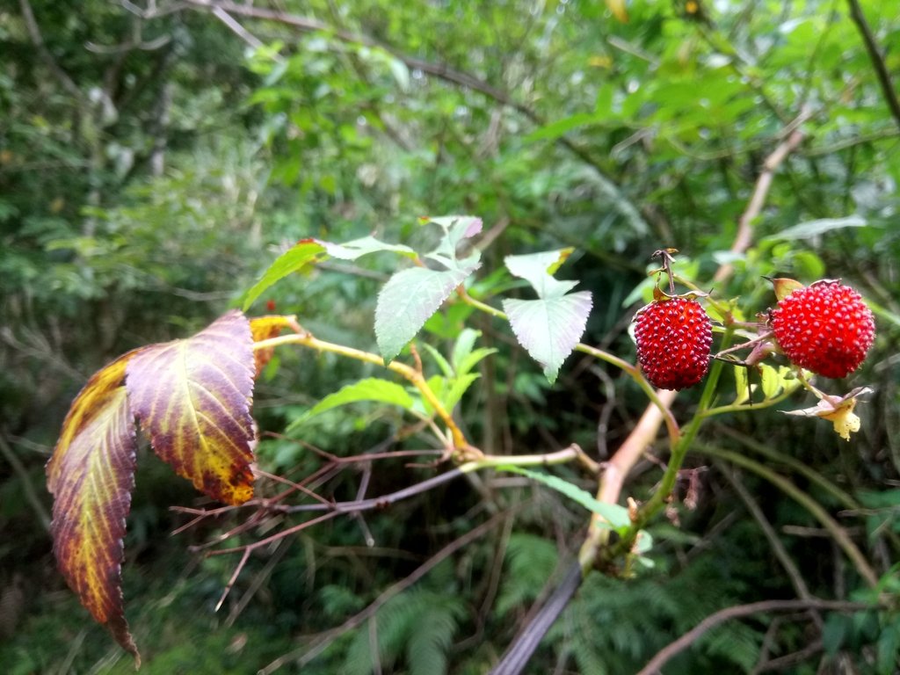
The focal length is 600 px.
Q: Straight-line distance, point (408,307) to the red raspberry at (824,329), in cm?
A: 7.9 centimeters.
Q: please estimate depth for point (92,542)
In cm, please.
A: 12.0 centimeters.
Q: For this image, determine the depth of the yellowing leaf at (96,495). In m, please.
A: 0.123 meters.
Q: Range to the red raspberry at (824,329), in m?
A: 0.109 meters.
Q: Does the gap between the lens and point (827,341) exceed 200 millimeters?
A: No.
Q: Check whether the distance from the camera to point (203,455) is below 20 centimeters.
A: Yes.
